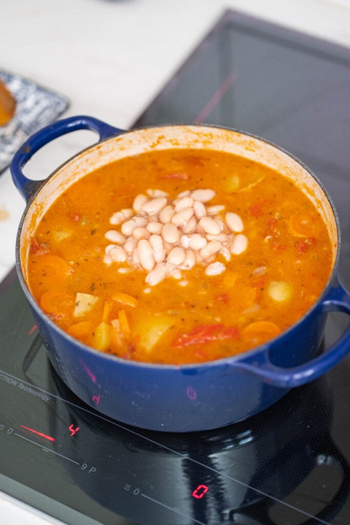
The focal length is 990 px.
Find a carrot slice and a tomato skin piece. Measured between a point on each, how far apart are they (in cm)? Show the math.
Carrot slice: at (261, 331), depth ≈ 65.8 cm
Tomato skin piece: at (205, 335), depth ≈ 66.0 cm
Difference in the image plane ≈ 3.7 cm
Depth difference = 66.0 - 65.8 = 0.2 cm
Total distance = √(difference in the image plane² + depth difference²) = √(3.7² + 0.2²) = 3.7 cm
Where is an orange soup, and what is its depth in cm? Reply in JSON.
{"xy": [179, 256], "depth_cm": 69.8}
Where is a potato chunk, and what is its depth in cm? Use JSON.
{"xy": [152, 329], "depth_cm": 66.6}
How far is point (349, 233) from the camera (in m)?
0.78
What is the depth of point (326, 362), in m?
0.59
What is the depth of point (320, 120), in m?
0.87
